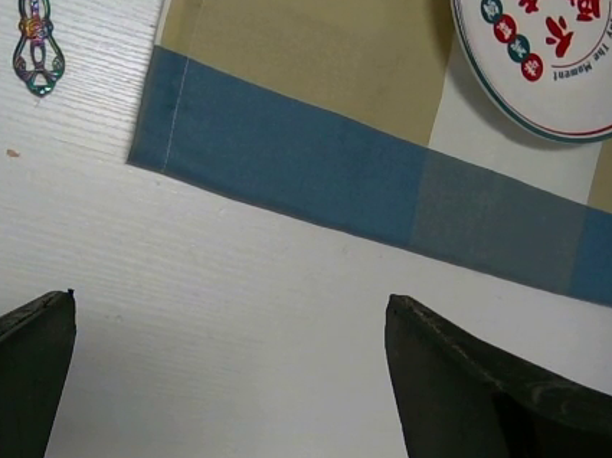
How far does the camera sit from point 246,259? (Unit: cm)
33.4 cm.
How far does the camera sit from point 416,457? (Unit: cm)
12.4 cm.
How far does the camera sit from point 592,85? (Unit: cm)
41.8 cm.
